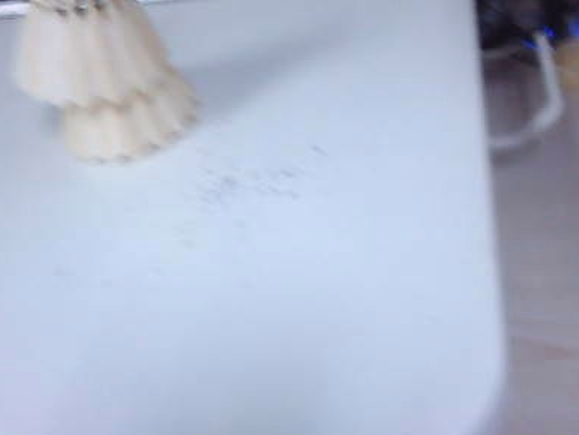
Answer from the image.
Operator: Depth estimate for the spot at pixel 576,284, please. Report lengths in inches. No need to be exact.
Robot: 11
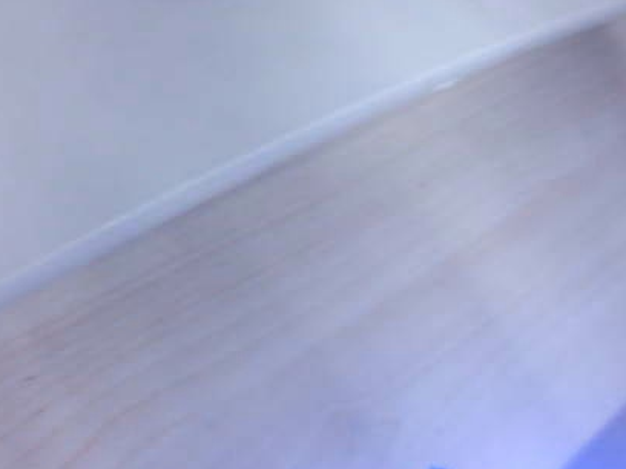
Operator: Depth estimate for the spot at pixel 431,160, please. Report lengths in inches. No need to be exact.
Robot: 12
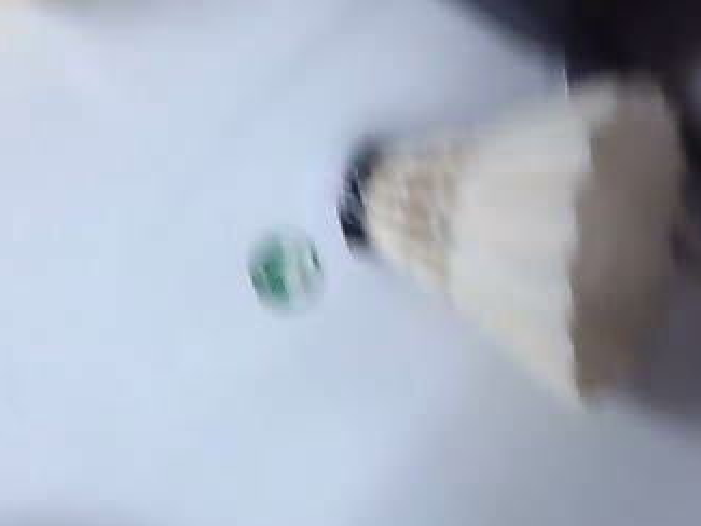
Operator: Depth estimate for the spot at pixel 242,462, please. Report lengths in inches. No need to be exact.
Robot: 9
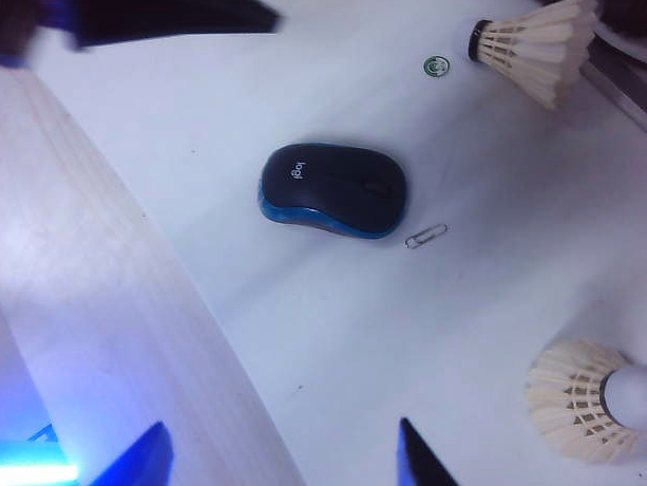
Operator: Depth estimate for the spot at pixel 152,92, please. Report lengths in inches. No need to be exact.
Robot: 15
